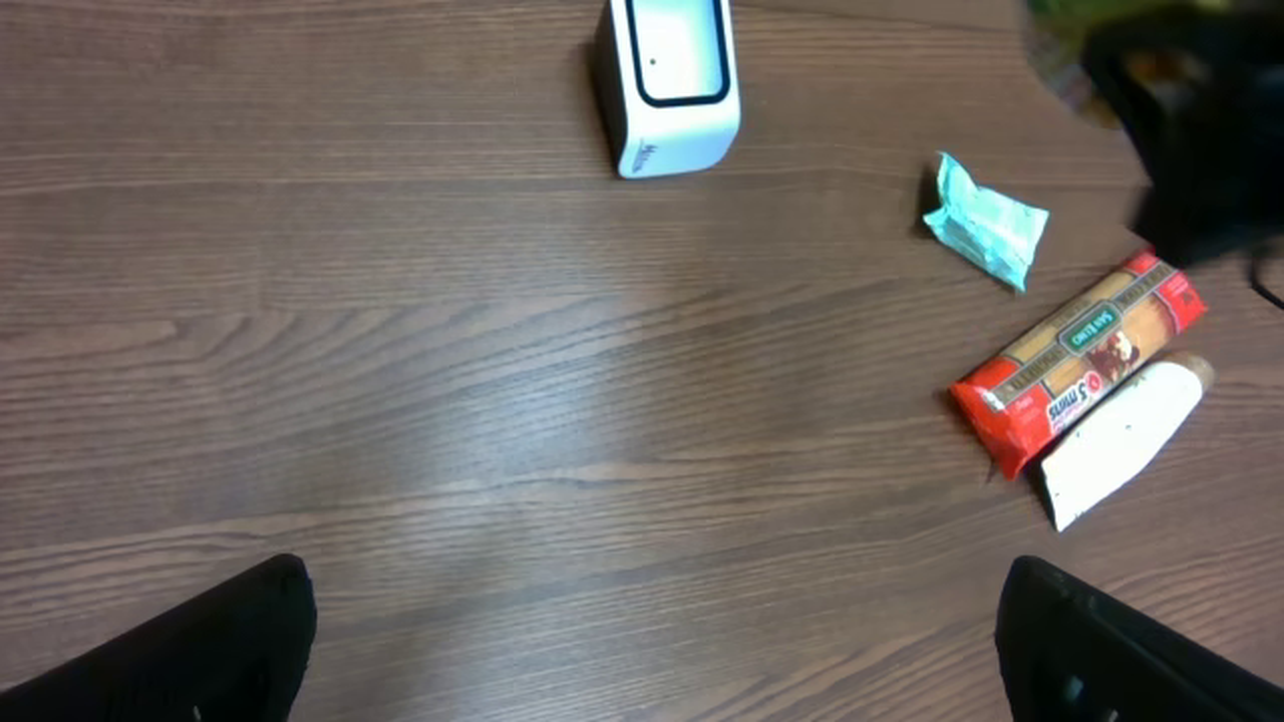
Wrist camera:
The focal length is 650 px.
1. Looking at the white tube, how wide is it?
[a] 6.6 centimetres
[b] 4.3 centimetres
[c] 10.1 centimetres
a
2. Depth-wise, the white tube or the scanner: which comes first?
[a] the white tube
[b] the scanner
b
3. Estimate how far from the lens the teal sachet is.
[a] 28.2 centimetres
[b] 56.9 centimetres
b
